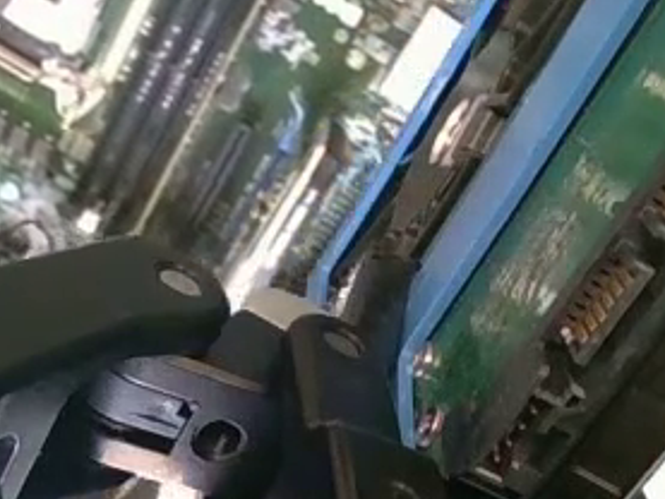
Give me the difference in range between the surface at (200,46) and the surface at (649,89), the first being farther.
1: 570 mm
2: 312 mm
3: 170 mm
2
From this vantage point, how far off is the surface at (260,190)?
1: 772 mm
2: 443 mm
2
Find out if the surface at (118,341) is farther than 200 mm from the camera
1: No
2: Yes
1
